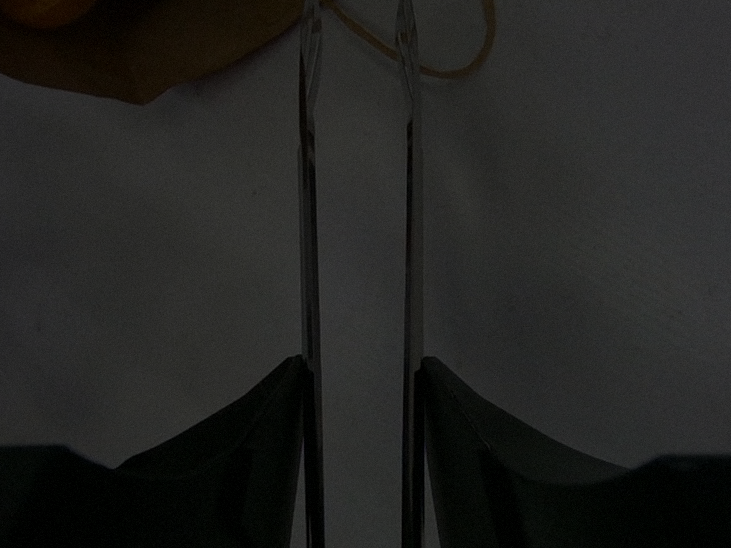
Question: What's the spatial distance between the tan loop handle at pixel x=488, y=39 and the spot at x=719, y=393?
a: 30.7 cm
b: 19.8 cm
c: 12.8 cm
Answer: b

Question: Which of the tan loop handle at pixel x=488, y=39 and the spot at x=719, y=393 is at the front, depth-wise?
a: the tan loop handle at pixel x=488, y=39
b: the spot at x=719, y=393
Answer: b

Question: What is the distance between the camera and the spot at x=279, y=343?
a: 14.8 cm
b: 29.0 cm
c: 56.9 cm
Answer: b

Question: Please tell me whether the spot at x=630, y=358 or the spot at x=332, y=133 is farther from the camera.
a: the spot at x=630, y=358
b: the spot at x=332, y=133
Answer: b

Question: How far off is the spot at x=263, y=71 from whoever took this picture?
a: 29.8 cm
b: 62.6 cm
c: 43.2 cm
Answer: a

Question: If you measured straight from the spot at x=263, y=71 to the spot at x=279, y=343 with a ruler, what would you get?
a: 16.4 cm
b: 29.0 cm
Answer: a

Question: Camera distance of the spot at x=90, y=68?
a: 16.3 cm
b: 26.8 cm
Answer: b

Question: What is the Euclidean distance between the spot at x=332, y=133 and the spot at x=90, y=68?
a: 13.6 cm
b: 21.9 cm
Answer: a

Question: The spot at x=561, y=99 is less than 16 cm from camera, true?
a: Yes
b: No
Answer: b

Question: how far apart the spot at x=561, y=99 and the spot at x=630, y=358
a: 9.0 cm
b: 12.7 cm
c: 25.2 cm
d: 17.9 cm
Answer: b

